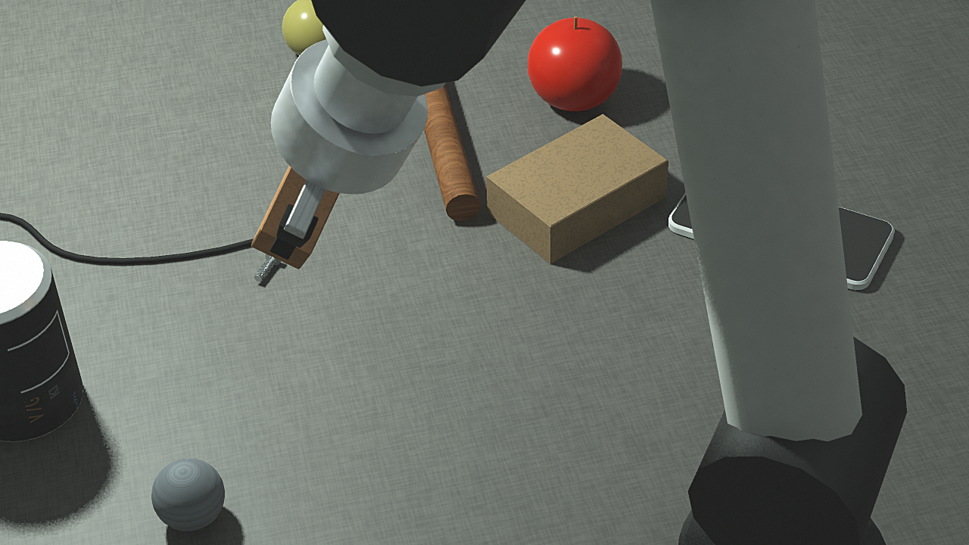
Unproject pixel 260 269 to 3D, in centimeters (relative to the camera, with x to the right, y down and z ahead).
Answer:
(-15.3, -0.2, 116.6)

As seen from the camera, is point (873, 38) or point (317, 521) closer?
point (317, 521)

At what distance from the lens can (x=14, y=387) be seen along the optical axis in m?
1.032

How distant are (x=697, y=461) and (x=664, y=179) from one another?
9.62 inches

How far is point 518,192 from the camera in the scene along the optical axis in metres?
1.176

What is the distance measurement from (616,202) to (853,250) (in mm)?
165

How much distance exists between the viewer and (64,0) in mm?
1422

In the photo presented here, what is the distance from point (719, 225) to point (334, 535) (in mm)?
357

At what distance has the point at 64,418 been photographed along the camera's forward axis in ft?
3.517

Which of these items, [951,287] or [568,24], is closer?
[951,287]

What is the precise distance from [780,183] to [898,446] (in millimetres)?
360

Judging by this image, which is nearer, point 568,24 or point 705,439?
point 705,439

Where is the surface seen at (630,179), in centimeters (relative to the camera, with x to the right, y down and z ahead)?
(10.1, -6.4, 118.3)

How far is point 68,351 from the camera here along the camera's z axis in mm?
1058

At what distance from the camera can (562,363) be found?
3.629 ft

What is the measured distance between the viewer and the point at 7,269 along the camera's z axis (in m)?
1.023

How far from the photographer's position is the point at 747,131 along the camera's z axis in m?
0.725

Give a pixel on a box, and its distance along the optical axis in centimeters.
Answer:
[576,188], 117.8 centimeters
